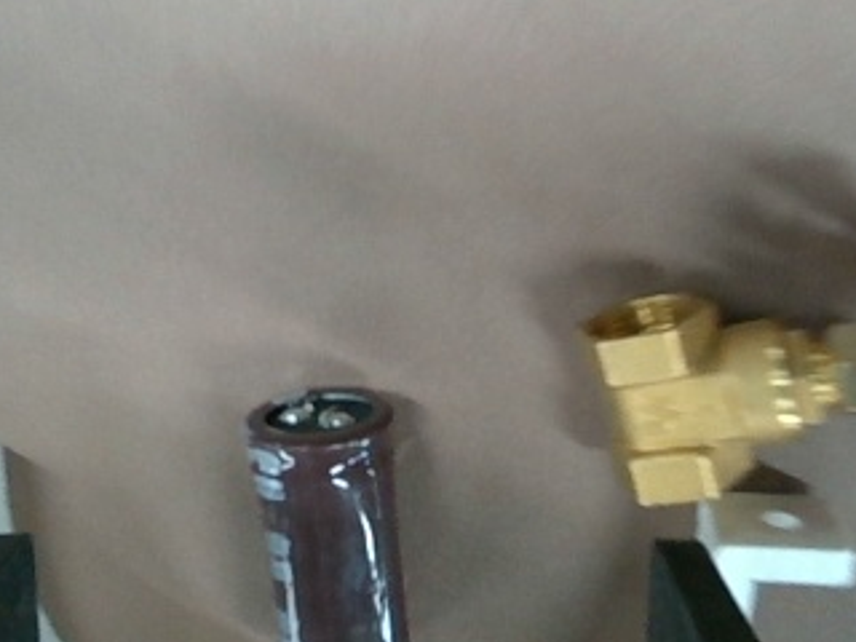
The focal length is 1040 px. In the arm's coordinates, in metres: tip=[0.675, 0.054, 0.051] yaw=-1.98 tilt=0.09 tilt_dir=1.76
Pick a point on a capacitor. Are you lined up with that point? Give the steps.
Capacitor: pixel (333, 560)
Spot straight below the gripper: (364, 510)
Offset right in the picture ≈ -0.006 m
Offset up in the picture ≈ -0.009 m
Picture right, in the arm's axes = (cos(yaw), sin(yaw)) = (cos(-1.98), sin(-1.98)) = (-0.398, -0.917)
Picture up, in the arm's axes = (-sin(yaw), cos(yaw)) = (0.917, -0.398)
Move = offset right × picture right + offset up × picture up = -0.006 × (-0.398, -0.917) + (-0.009) × (0.917, -0.398) = (-0.006, 0.009) m
Goal = tip + move = (0.675, 0.054) + (-0.006, 0.009) = (0.669, 0.063) m
Length of the move = √((-0.006)² + 0.009²) = 0.011 m
Lined up (within 0.02 m)? 0.011 < 0.02, so yes
